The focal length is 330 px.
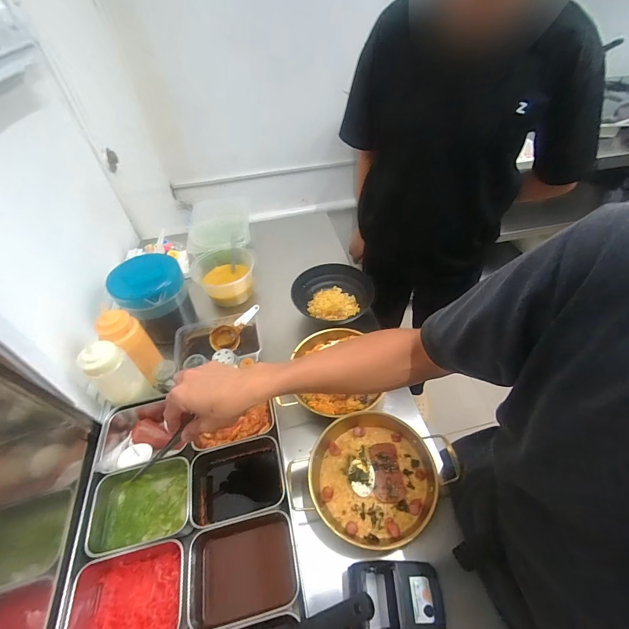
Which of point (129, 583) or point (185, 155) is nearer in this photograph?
point (129, 583)

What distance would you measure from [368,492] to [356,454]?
5.6 centimetres

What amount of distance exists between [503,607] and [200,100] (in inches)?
65.36

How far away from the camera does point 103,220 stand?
90.2 cm

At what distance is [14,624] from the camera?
426 millimetres

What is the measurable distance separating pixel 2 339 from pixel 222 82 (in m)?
1.217

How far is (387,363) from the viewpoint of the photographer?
39.8 centimetres

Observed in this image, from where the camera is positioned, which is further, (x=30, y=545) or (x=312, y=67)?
(x=312, y=67)

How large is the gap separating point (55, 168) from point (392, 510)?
996mm

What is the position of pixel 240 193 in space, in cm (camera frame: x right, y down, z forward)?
(-37.2, -61.2, 166.7)

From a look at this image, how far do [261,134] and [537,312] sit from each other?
5.302 ft

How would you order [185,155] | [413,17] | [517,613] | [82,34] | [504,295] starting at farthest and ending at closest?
[185,155] → [82,34] → [413,17] → [517,613] → [504,295]

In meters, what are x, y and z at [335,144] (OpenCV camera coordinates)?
(0.113, -0.910, 1.747)

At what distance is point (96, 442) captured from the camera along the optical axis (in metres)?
0.517

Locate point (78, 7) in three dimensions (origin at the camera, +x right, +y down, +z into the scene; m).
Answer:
(-0.791, -1.032, 1.119)

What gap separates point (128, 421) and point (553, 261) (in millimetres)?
640

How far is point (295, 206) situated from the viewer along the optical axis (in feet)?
5.837

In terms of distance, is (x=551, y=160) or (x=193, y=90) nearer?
(x=551, y=160)

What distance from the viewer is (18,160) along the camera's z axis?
2.353ft

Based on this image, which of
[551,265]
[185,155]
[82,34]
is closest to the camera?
[551,265]

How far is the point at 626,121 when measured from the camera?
1.367 metres

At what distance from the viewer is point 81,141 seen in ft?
2.642

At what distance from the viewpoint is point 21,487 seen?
534 mm
